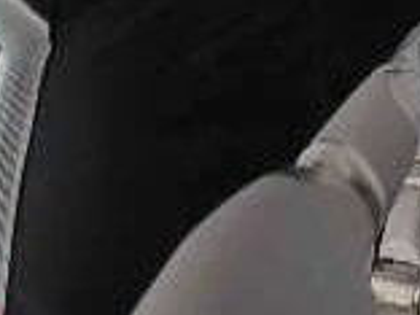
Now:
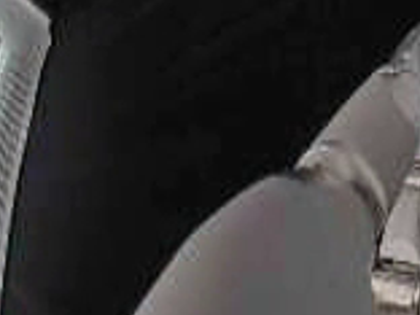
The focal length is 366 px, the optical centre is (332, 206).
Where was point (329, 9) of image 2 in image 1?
[327, 9]
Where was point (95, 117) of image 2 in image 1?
[97, 120]
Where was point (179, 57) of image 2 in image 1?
[179, 60]
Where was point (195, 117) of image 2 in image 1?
[195, 118]
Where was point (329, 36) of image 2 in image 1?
[327, 35]
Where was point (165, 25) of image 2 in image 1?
[165, 28]
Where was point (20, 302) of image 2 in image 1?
[24, 306]
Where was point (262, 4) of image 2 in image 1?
[261, 5]
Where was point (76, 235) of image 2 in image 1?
[79, 238]
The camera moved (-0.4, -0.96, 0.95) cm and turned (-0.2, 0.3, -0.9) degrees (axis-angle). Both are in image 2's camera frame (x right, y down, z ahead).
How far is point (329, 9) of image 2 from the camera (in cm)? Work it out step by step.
In image 1: (327, 9)
Lens distortion: too large to triangulate
Depth ~ 88.0 cm
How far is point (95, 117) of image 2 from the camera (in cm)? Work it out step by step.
In image 1: (97, 120)
Lens distortion: too large to triangulate
Depth ~ 107.0 cm
